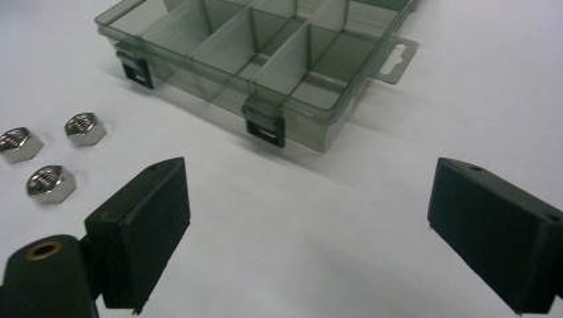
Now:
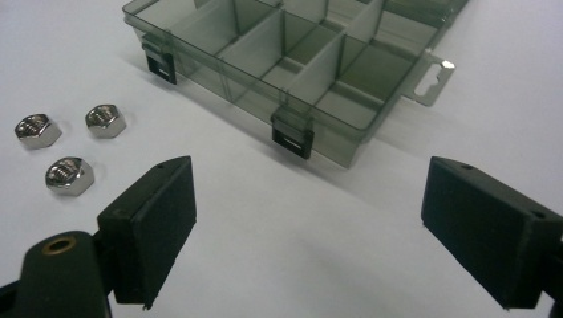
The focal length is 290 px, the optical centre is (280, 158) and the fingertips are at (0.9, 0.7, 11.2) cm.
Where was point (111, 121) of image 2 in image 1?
[90, 128]
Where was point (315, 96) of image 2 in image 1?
[287, 86]
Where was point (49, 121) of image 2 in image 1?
[30, 134]
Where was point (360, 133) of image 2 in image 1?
[327, 113]
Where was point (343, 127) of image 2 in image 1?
[310, 110]
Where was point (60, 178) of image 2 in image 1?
[41, 186]
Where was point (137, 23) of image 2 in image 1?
[111, 32]
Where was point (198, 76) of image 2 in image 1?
[175, 79]
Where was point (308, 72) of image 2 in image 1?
[274, 62]
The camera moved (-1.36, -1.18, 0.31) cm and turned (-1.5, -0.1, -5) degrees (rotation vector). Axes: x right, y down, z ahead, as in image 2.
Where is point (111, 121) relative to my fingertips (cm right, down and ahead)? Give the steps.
Match in image 1: (90, 128)
Lens distortion: small
Without the rotation = (90, 128) rotated by (1.5, 0.1, 5) degrees = (94, 104)
Parallax in x = 94 - 111 = -17 px
Pixels from centre = 94 - 280 = -186 px
Depth = (focal length * move right - pixels from centre * move ahead) / parallax = (290 * (-1.36) - (-186) * 0.31) / (-17) = (-394.4 - (-57.66)) / (-17) = -336.74 / (-17) = 19.8 cm
Right of the camera: about -11.7 cm
Down from the camera: about -2.5 cm
From the fingertips = (right, down, depth) - fingertips = (-11.7, -2.5, 19.8) - (0.9, 0.7, 11.2) = (-12.6, -3.2, 8.6) cm
Between the fingers? no
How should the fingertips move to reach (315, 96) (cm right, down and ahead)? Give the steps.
Match in image 1: (287, 86)
Lens distortion: small
Without the rotation = (287, 86) rotated by (1.5, 0.1, 5) degrees = (294, 79)
Parallax in x = 294 - 315 = -21 px
Pixels from centre = 294 - 280 = 14 px
Depth = (focal length * move right - pixels from centre * move ahead) / parallax = (290 * (-1.36) - 14 * 0.31) / (-21) = (-394.4 - 4.34) / (-21) = -398.74 / (-21) = 19.0 cm
Right of the camera = (x - centre x) * depth / focal length = (315 - 280) * 19.0 / 290 = 2.3 cm
Down from the camera = (y - centre y) * depth / focal length = (96 - 158) * 19.0 / 290 = -4.1 cm
From the fingertips = (right, down, depth) - fingertips = (2.3, -4.1, 19.0) - (0.9, 0.7, 11.2) = (1.4, -4.8, 7.8) cm
Between the fingers? no
